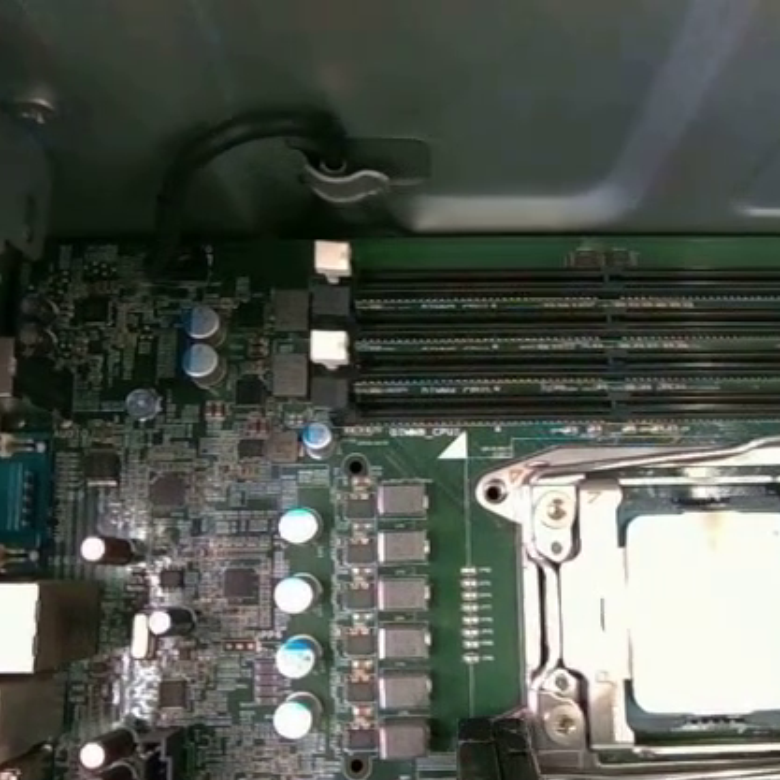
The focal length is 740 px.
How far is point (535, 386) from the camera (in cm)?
17.4
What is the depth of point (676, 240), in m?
0.181
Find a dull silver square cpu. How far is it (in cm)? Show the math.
Position in the image: (717, 606)
Endpoints: (712, 512), (721, 716)
Size in pixels = √((721 - 712)² + (716 - 512)²) = 204 px
True size ≈ 4.4 cm
Distance = focal length · true size / size in pixels = 740 · 4.4 / 204 = 16.0 cm
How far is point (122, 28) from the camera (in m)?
0.115
